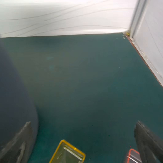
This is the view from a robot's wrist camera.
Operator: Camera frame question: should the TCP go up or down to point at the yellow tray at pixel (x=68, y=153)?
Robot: down
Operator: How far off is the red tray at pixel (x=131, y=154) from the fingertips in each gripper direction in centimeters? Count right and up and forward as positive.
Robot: (+8.3, -11.4, +3.6)
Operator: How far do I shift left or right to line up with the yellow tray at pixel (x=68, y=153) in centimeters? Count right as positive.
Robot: -2.4
